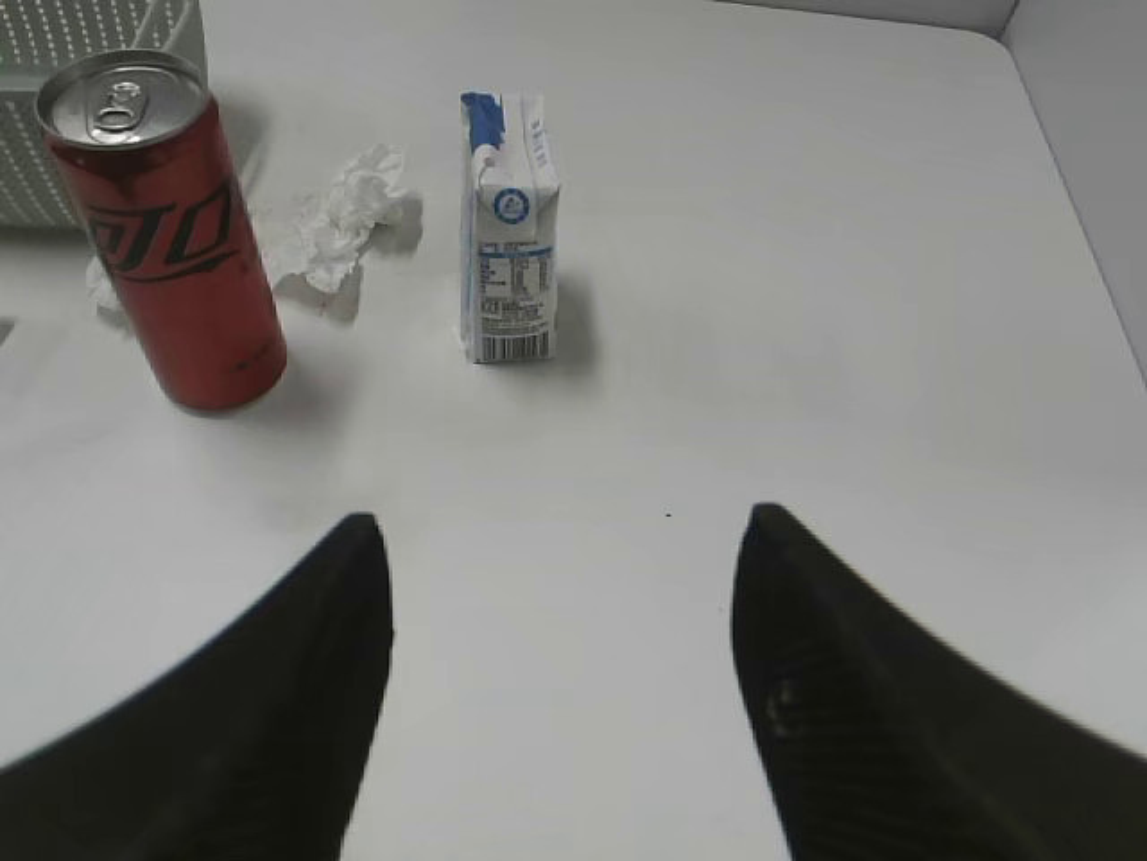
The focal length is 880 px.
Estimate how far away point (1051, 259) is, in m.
0.48
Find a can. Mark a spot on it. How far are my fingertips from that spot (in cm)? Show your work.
Where the fingertips would meet: at (568, 582), depth ≈ 12.1 cm
Can: at (129, 117), depth ≈ 28.0 cm
Forward = object depth − fingertip depth = 28.0 − 12.1 = 15.9 cm
Right of the fingertips ≈ -14.0 cm
Down from the fingertips ≈ -11.4 cm
Total distance = √(forward² + right² + down²) = √(15.9² + (-14.0)² + (-11.4)²) = 24.1 cm
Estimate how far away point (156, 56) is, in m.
0.30
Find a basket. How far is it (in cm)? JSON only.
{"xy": [45, 34], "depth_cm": 50.5}
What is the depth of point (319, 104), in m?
0.52
